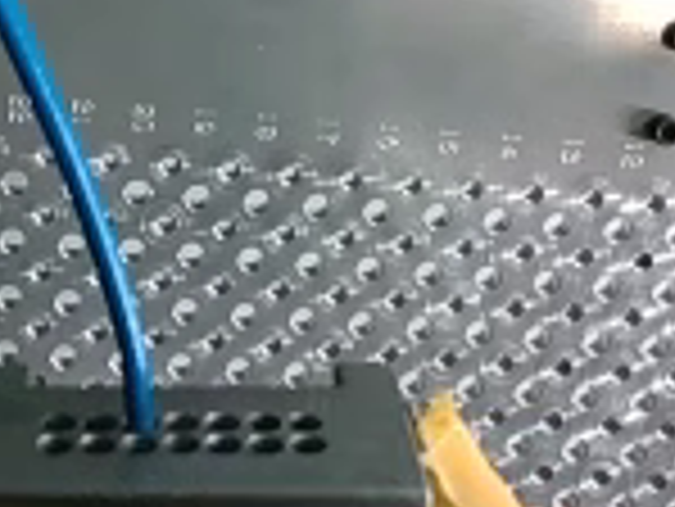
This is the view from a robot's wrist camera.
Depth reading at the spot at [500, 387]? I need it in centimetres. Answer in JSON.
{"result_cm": 48.0}

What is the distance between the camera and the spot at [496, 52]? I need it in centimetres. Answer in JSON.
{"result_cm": 44.4}

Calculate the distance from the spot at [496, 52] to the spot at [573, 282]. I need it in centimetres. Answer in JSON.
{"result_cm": 8.4}

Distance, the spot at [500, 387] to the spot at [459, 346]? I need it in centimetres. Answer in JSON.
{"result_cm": 2.1}

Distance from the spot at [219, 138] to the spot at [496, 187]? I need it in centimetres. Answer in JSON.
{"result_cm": 9.2}

